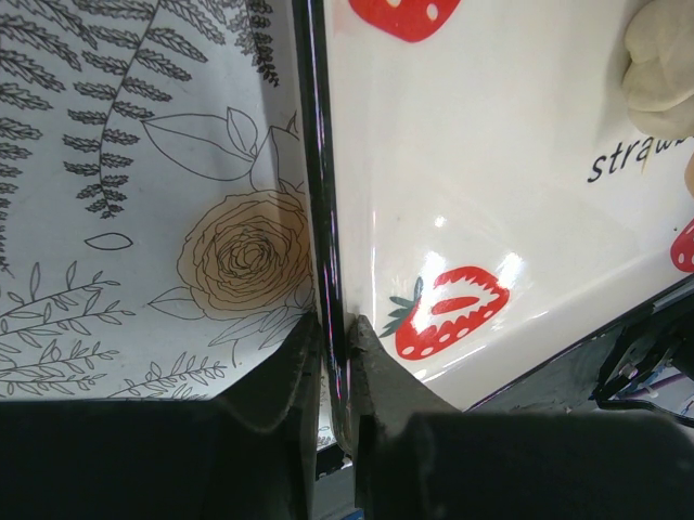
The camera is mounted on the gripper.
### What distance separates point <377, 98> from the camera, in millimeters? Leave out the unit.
113

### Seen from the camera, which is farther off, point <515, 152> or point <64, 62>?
point <515, 152>

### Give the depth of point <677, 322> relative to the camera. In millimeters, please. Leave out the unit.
351

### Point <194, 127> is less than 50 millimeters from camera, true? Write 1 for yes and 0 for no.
0

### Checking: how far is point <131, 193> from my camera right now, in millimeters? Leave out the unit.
97

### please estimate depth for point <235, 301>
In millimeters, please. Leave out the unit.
129

